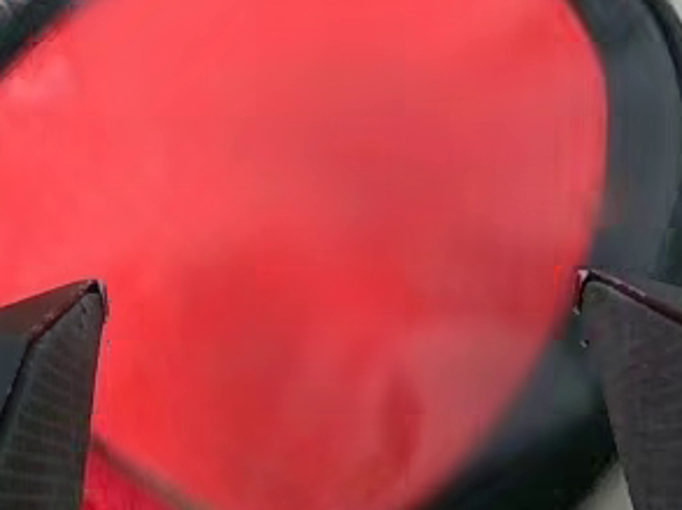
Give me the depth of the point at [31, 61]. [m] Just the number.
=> 0.215
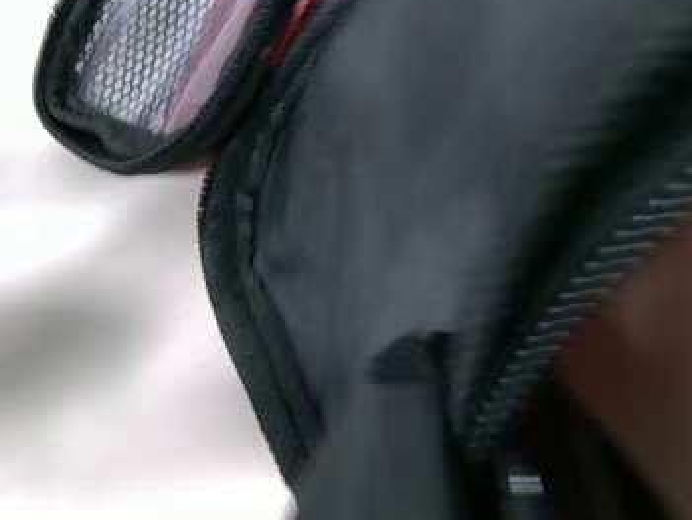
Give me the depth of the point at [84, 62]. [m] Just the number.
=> 0.196
